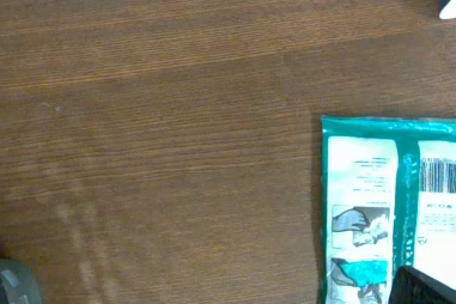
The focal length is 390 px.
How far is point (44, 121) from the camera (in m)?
0.39
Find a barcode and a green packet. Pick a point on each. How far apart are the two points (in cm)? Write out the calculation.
Barcode: pixel (437, 169), depth ≈ 34.5 cm
Green packet: pixel (397, 163), depth ≈ 34.6 cm
Difference across the image ≈ 3.6 cm
Depth difference = 34.6 − 34.5 = 0.1 cm
Straight-line distance = √(difference across the image² + depth difference²) = √(3.6² + 0.1²) = 3.6 cm
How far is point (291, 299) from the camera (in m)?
0.37
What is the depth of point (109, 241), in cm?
37.9
